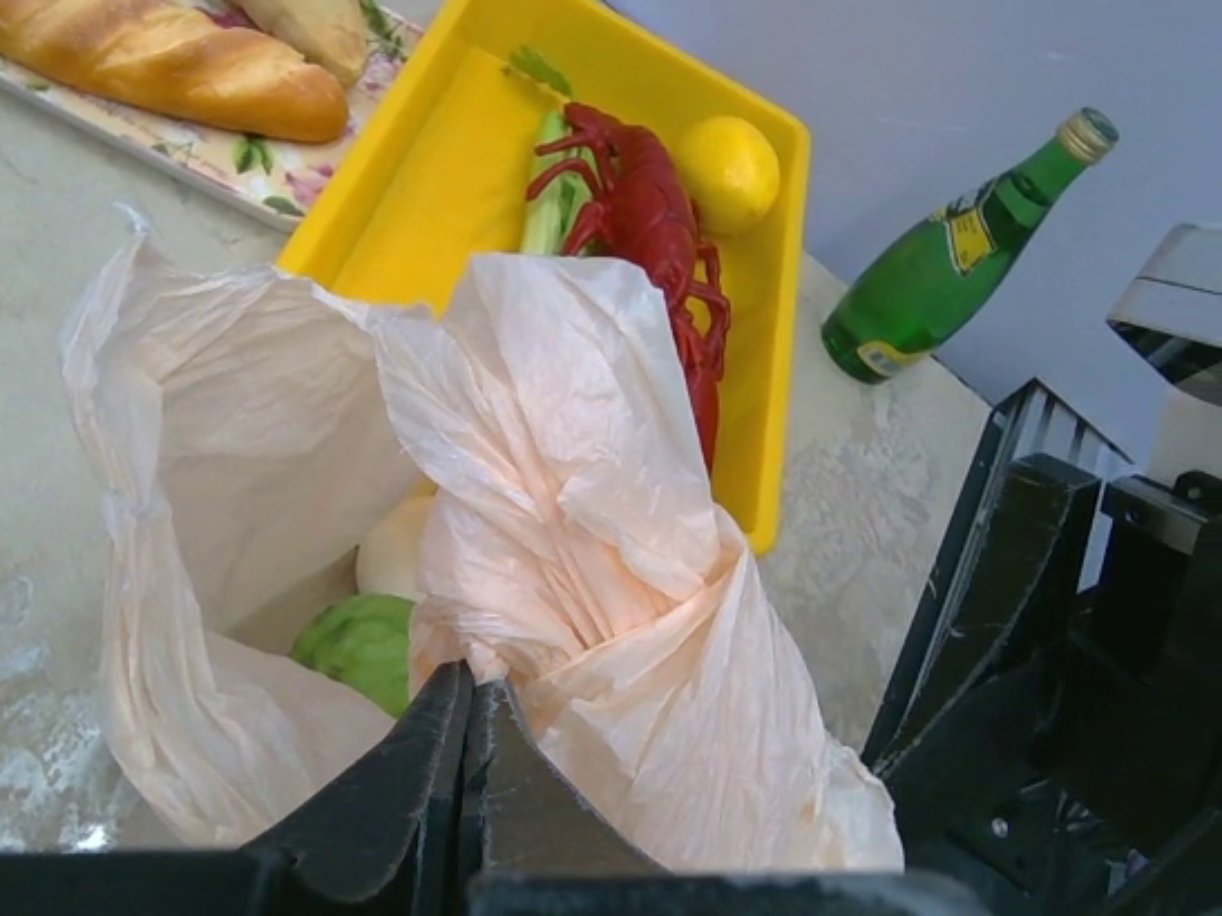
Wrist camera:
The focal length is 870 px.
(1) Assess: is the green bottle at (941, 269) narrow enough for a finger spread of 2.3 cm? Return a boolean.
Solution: false
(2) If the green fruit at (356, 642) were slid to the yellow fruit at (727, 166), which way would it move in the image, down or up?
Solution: up
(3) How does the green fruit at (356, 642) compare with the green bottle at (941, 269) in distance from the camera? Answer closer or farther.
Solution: closer
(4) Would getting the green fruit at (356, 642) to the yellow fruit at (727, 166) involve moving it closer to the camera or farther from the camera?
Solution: farther
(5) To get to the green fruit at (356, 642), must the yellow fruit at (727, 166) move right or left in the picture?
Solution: left
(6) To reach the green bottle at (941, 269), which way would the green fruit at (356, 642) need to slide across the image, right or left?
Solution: right
